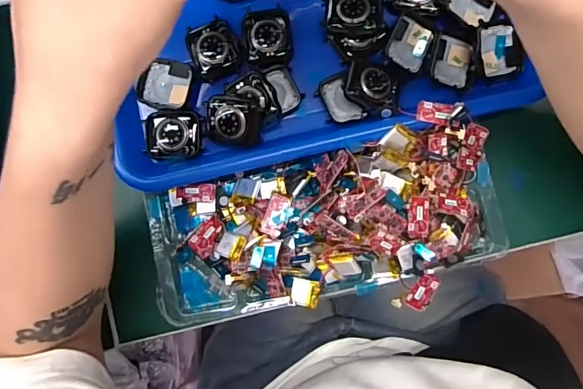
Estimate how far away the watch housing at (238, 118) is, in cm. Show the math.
Edges: (206, 120), (263, 120)
True size ~ 4.1 cm
Size in pixels = 263 - 206 = 57 px
Focal length ~ 440 px
Depth = focal length * true size / size in pixels = 440 * 4.1 / 57 = 31.6 cm
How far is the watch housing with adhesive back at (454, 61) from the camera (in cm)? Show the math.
Edges: (459, 39), (445, 85)
True size ~ 3.6 cm
Size in pixels = sqrt((459 - 445)**2 + (85 - 39)**2) = 48 px
Depth = focal length * true size / size in pixels = 440 * 3.6 / 48 = 33.0 cm
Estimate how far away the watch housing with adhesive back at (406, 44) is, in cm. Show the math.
Edges: (420, 22), (399, 67)
True size ~ 3.7 cm
Size in pixels = sqrt((420 - 399)**2 + (67 - 22)**2) = 50 px
Depth = focal length * true size / size in pixels = 440 * 3.7 / 50 = 32.6 cm
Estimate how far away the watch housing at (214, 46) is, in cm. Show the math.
Edges: (203, 24), (226, 77)
True size ~ 4.3 cm
Size in pixels = sqrt((226 - 203)**2 + (77 - 24)**2) = 58 px
Depth = focal length * true size / size in pixels = 440 * 4.3 / 58 = 32.6 cm
